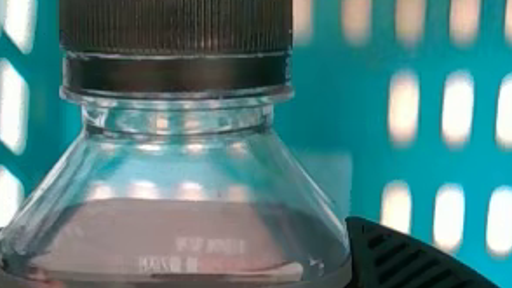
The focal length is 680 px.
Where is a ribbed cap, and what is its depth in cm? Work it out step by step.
Pixel: (112, 16)
Edges: (60, 16), (291, 16)
Size in pixels = 291 - 60 = 231 px
Real size ≈ 3.5 cm
Distance = focal length · real size / size in pixels = 680 · 3.5 / 231 = 10.3 cm
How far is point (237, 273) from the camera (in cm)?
9.8
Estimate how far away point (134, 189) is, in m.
0.103
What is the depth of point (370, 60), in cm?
23.5
